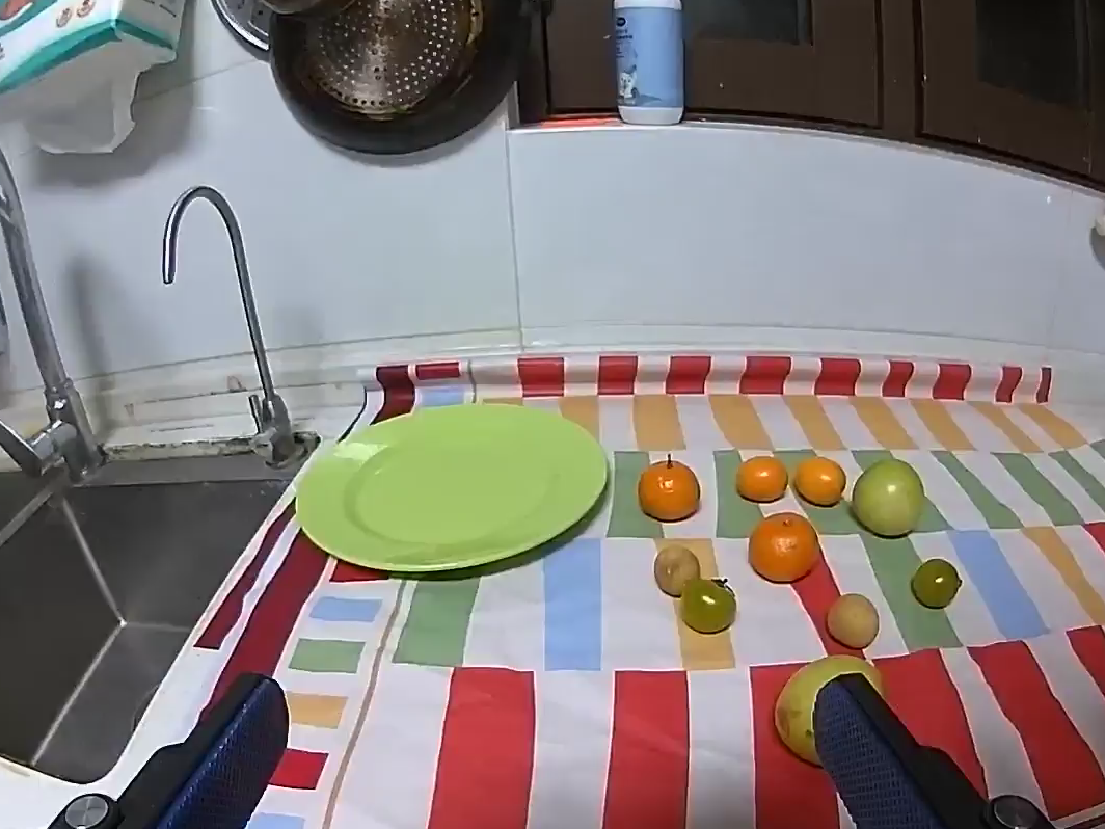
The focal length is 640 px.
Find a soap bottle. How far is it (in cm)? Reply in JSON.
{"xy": [647, 7], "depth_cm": 41.8}
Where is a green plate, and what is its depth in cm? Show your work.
Location: (451, 486)
Endpoints: (297, 506), (606, 468)
Apparent span = sqrt((606 - 297)^2 + (506 - 468)^2) = 311 px
True span: about 21.8 cm
Distance from the camera = focal length * true span / apparent span = 640 * 21.8 / 311 = 44.9 cm
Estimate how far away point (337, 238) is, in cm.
54.0
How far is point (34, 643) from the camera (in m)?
0.50
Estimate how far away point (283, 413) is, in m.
0.54
